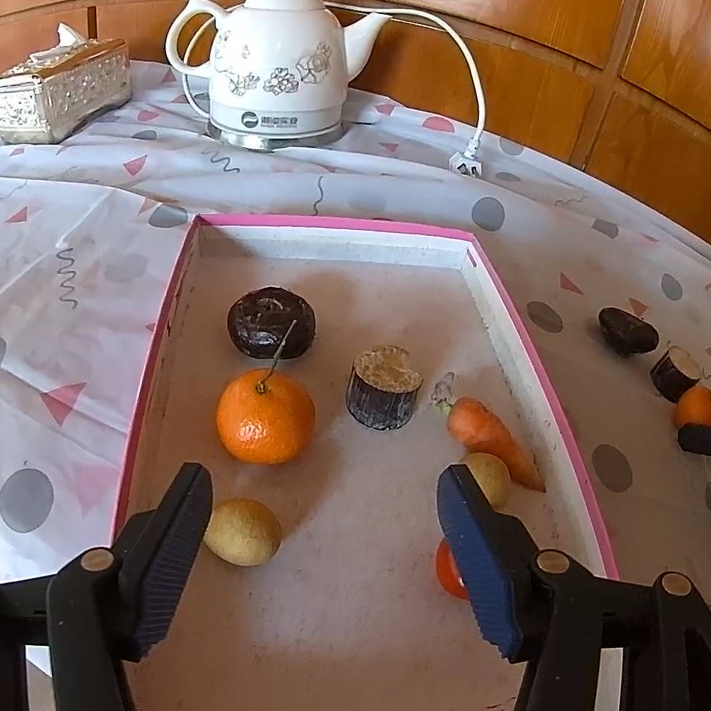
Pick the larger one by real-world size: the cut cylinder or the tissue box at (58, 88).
tissue box

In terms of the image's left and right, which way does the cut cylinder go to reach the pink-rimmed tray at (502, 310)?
right

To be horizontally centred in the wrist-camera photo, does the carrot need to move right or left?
left

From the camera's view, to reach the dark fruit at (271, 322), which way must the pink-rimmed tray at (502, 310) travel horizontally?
left

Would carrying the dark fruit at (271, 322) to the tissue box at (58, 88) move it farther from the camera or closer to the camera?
farther

